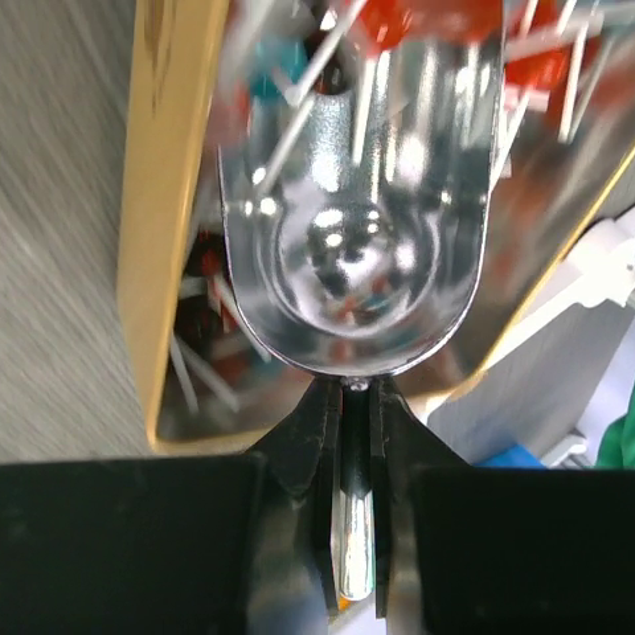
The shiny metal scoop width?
2.6 in, roughly.
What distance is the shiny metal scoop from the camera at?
5.2 in, roughly.
